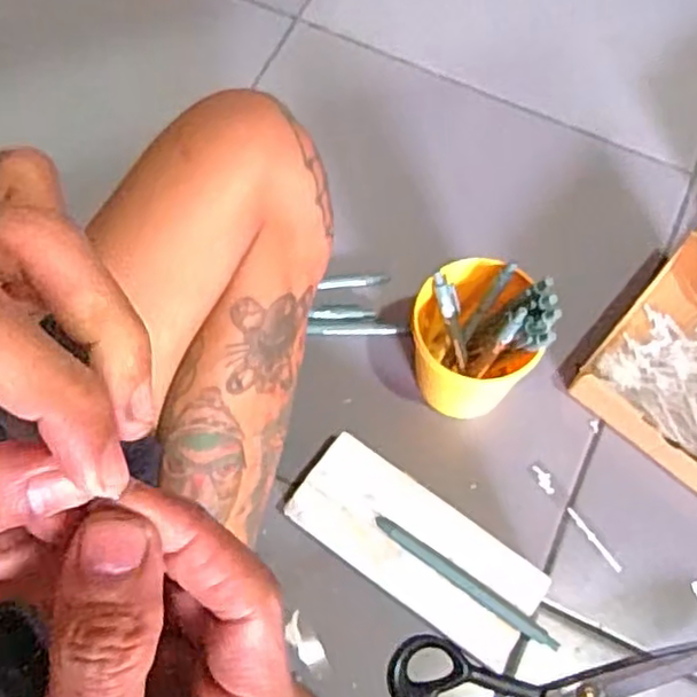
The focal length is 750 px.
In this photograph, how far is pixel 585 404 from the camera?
1.902 ft

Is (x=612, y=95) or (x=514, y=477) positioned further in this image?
(x=612, y=95)

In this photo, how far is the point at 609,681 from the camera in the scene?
1.675ft

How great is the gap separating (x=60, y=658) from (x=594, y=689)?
1.449 ft

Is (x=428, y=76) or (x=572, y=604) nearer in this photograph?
(x=572, y=604)

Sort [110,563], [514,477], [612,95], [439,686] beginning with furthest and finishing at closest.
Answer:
[612,95] > [514,477] > [439,686] > [110,563]

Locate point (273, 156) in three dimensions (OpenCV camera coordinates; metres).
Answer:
(-0.044, -0.115, 0.450)

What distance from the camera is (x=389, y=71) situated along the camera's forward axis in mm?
708

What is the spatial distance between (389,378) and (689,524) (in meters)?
0.252

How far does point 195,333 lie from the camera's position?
454 millimetres

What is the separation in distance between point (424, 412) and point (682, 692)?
0.266 m

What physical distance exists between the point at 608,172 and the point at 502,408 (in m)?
0.244

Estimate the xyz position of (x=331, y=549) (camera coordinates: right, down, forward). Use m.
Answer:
(-0.011, 0.143, 0.536)

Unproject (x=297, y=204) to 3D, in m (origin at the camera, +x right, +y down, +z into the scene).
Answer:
(-0.031, -0.090, 0.466)

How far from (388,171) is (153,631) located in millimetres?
577

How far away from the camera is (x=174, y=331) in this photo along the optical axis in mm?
442

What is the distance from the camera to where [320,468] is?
1.760 feet

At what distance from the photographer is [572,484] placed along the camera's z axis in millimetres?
565

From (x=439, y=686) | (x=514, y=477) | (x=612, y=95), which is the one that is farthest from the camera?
(x=612, y=95)

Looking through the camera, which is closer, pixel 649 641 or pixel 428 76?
pixel 649 641

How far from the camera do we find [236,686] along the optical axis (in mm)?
192

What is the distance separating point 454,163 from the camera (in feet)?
2.269

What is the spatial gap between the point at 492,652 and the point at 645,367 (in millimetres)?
254
